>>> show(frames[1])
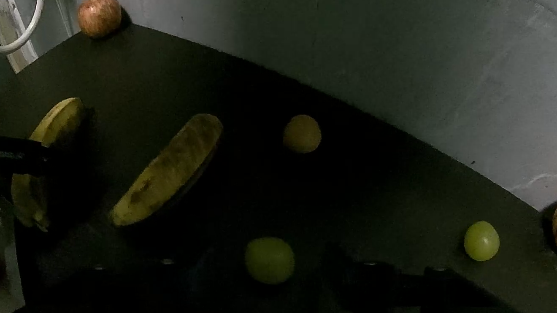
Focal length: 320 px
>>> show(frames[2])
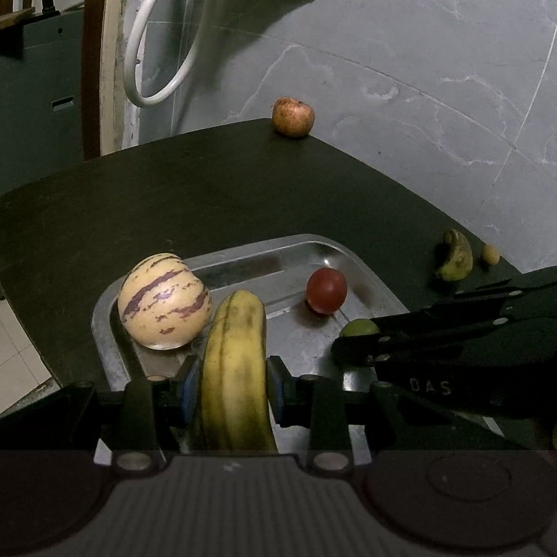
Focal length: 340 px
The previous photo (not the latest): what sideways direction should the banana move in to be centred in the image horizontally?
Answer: right
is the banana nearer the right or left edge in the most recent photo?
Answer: right
